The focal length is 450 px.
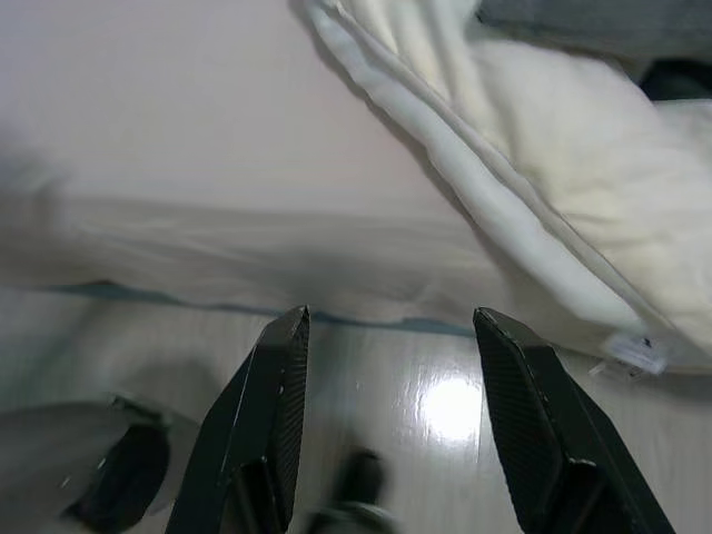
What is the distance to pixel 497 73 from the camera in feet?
0.873

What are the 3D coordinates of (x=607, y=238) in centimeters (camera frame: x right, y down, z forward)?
(13.6, -1.0, 24.3)

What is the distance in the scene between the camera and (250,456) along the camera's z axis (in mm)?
67

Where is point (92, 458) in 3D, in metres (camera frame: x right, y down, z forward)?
(-0.169, 0.129, 0.285)

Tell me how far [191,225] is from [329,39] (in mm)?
182

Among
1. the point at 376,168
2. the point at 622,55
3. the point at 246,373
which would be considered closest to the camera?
the point at 246,373

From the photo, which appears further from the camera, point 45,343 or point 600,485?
point 45,343

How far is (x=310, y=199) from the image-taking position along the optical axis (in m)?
0.336

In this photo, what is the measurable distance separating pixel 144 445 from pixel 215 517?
31.0cm

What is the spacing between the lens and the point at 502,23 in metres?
0.256

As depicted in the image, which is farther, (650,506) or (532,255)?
(532,255)

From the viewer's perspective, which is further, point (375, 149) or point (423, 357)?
point (423, 357)

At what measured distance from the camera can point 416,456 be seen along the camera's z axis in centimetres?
65.4

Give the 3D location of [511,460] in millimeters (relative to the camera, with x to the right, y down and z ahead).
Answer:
(29, 39, 85)

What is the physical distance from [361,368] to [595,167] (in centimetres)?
52.2

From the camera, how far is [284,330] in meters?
0.095

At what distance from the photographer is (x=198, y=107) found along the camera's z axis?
0.362 m

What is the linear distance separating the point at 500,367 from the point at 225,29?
37.3cm

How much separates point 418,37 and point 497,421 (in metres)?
0.264

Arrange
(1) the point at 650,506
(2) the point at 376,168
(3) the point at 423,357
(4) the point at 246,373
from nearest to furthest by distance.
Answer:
(1) the point at 650,506, (4) the point at 246,373, (2) the point at 376,168, (3) the point at 423,357

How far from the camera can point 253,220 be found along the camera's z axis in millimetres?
358

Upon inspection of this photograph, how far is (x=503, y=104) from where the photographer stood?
0.264 m

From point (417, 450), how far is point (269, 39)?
568mm
